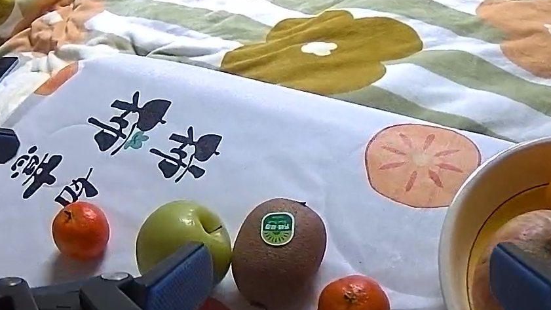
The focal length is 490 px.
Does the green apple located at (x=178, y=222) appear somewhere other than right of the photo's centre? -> Yes
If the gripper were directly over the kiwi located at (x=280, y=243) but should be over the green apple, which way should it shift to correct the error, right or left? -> Left
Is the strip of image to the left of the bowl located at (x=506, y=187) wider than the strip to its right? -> Yes
